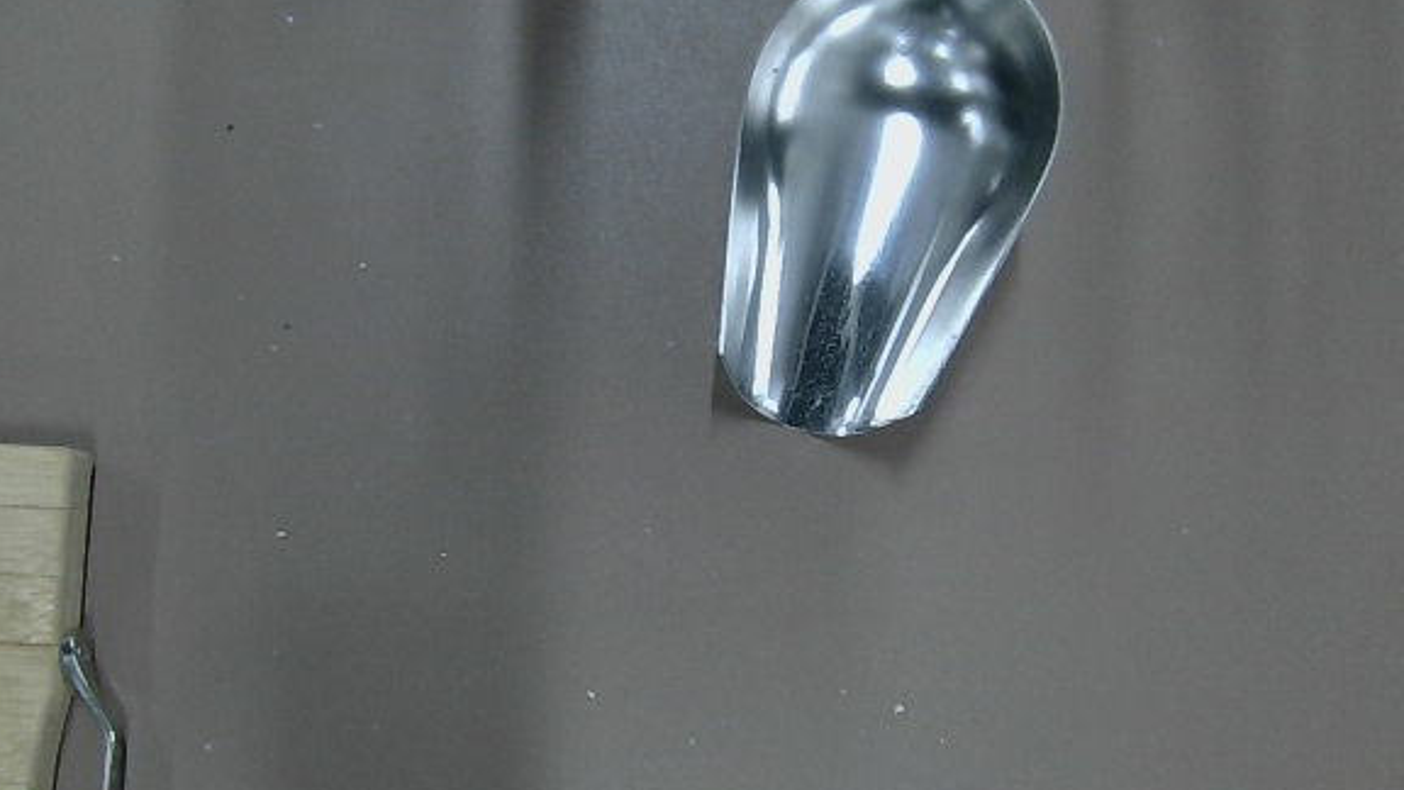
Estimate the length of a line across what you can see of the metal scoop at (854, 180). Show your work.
True size ≈ 9.4 cm
Edge pixels: (737, 141), (1019, 235)
Apparent size = √((1019 − 737)² + (235 − 141)²) = 297 px
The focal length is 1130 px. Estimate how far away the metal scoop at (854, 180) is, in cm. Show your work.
Distance from the camera = focal length × true size / apparent size = 1130 × 9.4 / 297 = 35.8 cm
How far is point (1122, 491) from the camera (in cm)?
37.8
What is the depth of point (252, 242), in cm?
38.9
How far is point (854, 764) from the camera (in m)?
0.375
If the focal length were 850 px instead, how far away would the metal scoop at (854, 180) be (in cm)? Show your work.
Distance from the camera = focal length × true size / apparent size = 850 × 9.4 / 297 = 26.9 cm
